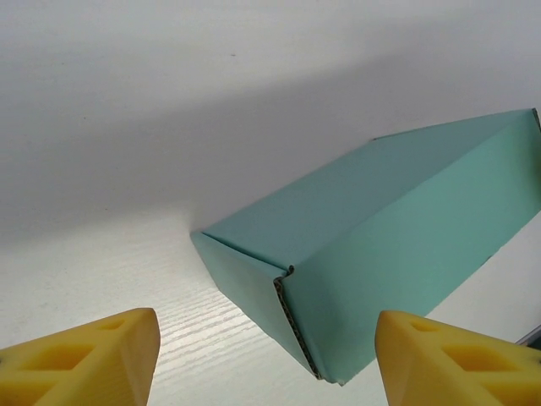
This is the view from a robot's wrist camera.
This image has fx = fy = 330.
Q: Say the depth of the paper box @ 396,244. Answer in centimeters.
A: 11.0 cm
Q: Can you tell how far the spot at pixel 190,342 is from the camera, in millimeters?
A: 187 mm
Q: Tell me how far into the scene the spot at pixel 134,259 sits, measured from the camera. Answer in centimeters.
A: 17.2 cm
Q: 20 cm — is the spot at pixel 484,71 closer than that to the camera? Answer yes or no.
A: No
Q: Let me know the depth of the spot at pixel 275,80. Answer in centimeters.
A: 20.4 cm
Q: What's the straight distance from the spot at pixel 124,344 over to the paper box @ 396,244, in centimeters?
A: 8.5 cm
